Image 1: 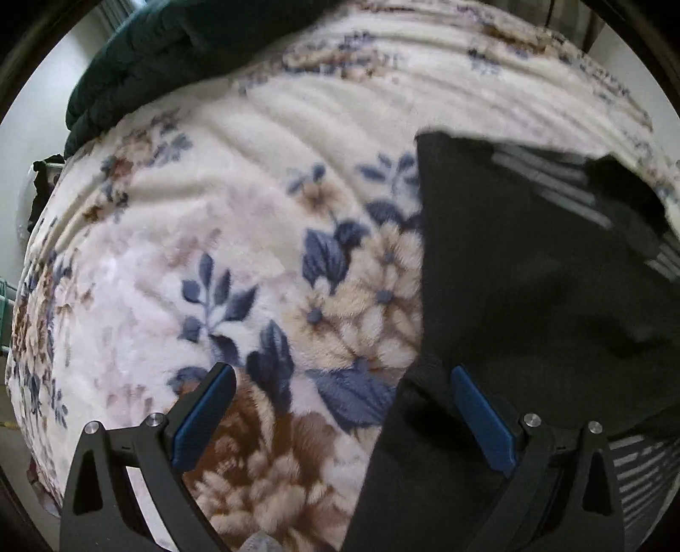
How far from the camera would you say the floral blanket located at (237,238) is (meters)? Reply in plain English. About 0.193 m from the camera.
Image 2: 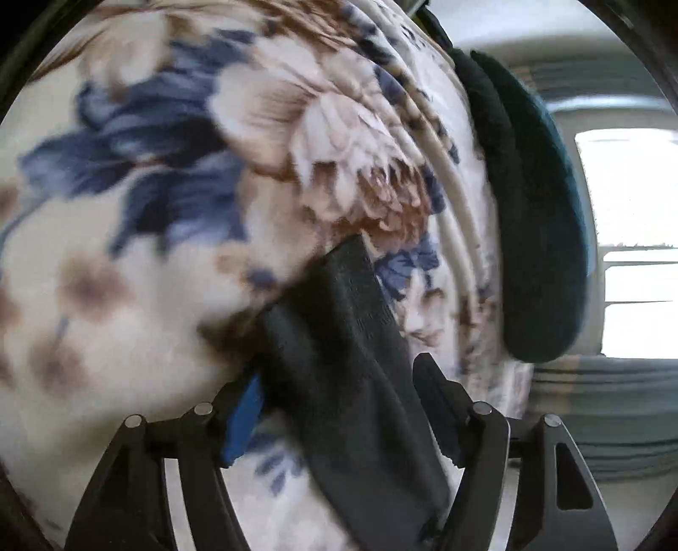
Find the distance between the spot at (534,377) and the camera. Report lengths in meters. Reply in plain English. The spot at (534,377) sits about 1.274 m away.
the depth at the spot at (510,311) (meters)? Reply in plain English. Roughly 0.542 m.
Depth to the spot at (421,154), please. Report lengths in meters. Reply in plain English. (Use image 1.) Estimated at 0.194 m.
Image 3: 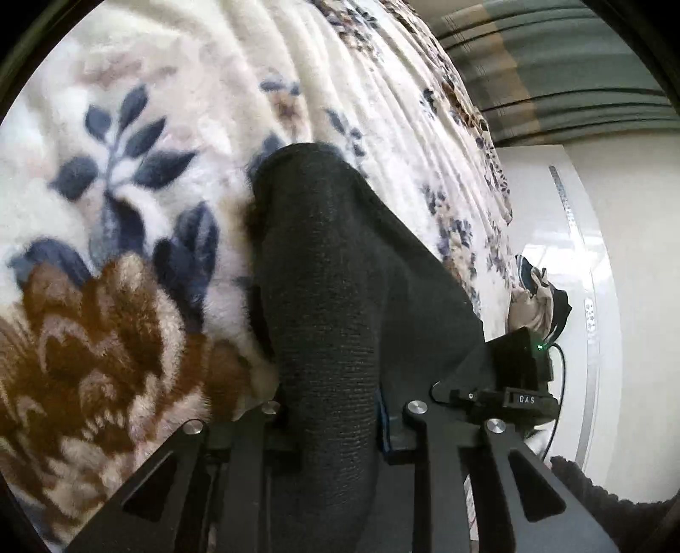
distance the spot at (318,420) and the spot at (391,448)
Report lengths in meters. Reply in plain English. My estimate is 0.025 m.
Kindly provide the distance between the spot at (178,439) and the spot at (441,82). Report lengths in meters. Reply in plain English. roughly 0.750 m
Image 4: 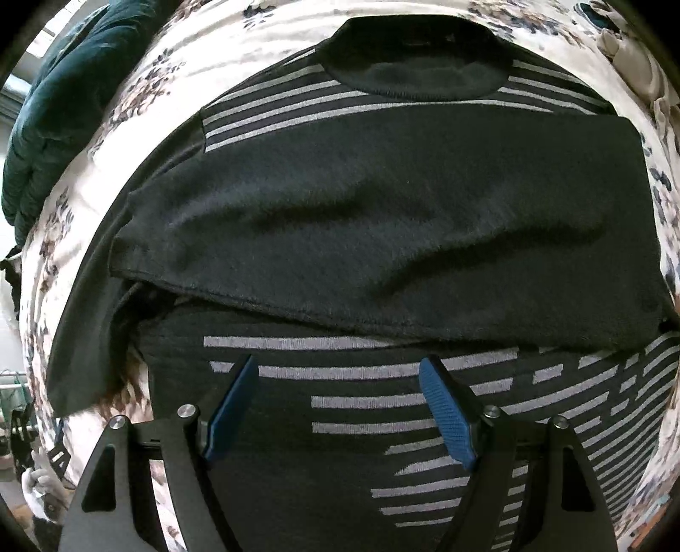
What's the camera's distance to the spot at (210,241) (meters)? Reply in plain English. Roughly 0.171 m from the viewpoint.
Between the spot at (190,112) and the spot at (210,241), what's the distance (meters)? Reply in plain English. Somewhere around 0.158 m.
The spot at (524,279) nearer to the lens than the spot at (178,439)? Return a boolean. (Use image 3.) false
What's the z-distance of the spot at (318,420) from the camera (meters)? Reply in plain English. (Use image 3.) Estimated at 0.071 m.
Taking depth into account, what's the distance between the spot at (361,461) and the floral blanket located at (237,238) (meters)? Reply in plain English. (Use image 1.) approx 0.185 m
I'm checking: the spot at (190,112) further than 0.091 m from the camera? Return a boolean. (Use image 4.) true
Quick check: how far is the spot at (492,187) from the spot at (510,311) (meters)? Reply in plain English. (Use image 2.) It's about 0.310 m.
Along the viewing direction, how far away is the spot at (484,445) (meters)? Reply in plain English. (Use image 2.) Looks like 0.049 m.
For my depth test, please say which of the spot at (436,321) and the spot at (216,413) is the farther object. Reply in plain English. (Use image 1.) The spot at (436,321) is farther.
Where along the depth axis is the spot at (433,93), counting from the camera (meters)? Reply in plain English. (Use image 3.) The depth is 0.379 m.
